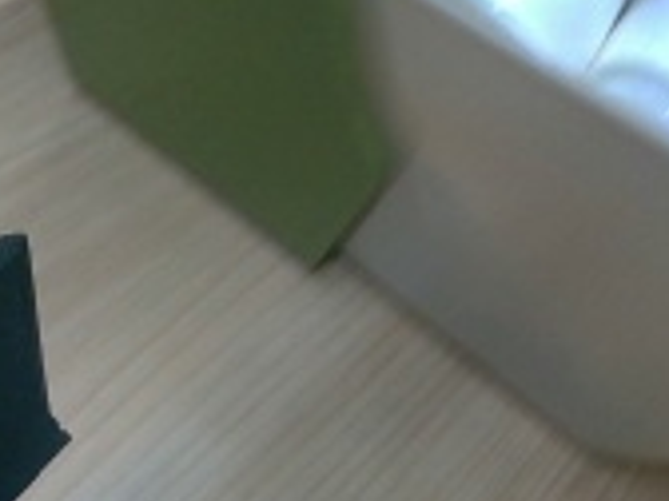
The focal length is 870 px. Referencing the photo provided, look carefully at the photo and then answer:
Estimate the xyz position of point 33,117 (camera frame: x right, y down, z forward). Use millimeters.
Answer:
(-102, -45, 299)

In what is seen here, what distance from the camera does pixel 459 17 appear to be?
14.7 centimetres

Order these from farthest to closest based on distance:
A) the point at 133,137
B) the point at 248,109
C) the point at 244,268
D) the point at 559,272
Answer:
the point at 133,137 > the point at 244,268 > the point at 248,109 > the point at 559,272

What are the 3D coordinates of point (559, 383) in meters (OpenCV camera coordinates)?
(0.054, 0.032, 0.205)

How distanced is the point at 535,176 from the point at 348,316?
98 millimetres

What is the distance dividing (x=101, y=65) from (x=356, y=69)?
12.1cm

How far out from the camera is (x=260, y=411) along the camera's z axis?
0.753ft

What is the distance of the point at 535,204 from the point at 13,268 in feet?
0.361

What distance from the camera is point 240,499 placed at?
0.216 m

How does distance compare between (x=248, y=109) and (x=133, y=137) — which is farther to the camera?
(x=133, y=137)

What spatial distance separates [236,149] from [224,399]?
6.7 cm

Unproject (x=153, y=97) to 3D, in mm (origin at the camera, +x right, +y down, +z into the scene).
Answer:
(-53, -45, 255)

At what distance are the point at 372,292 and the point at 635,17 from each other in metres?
0.107

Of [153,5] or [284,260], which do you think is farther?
[284,260]

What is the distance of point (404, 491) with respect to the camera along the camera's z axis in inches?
8.45

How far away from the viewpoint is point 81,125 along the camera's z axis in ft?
0.972

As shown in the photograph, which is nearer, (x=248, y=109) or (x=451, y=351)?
(x=248, y=109)

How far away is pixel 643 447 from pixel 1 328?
0.157m

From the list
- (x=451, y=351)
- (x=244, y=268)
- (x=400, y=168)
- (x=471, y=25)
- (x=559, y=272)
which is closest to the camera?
(x=471, y=25)

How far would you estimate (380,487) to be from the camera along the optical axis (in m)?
0.215

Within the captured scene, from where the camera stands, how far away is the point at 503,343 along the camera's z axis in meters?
0.214

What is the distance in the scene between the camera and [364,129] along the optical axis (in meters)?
0.185

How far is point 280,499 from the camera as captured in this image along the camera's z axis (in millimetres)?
215
